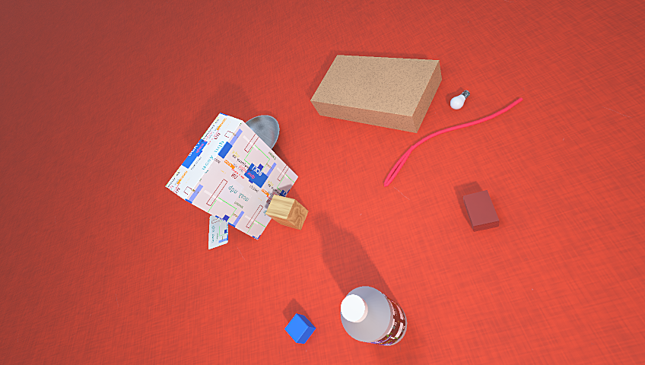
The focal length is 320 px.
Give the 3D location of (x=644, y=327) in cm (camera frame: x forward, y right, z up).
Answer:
(38.9, 39.2, -17.6)

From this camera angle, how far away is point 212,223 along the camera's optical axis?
2.497 ft

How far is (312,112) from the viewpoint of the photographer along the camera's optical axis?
797 mm

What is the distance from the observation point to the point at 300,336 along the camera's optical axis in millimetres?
522

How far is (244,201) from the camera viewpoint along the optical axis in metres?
0.620

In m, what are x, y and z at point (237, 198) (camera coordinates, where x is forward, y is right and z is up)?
(0.604, -0.160, -0.031)

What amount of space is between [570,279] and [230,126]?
565 millimetres

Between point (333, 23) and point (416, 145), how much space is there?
521mm

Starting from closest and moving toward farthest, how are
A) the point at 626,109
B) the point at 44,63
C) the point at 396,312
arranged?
the point at 396,312 < the point at 626,109 < the point at 44,63

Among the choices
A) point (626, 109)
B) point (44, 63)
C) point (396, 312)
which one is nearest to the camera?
point (396, 312)

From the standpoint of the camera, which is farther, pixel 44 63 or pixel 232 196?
pixel 44 63

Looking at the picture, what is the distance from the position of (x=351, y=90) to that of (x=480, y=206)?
359mm

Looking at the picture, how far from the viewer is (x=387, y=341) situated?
448mm

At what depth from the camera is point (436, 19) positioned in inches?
30.29

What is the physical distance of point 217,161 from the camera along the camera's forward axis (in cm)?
54.3

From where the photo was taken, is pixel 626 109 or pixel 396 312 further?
pixel 626 109

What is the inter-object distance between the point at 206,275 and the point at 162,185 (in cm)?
35.1

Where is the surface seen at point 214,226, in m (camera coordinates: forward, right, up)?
(0.756, -0.256, -0.103)

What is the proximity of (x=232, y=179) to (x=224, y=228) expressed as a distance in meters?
0.206

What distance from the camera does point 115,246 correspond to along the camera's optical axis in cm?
87.2

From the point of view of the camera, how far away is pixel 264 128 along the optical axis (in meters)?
0.831

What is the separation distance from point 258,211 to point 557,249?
512mm

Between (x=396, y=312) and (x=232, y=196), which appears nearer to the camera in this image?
(x=396, y=312)
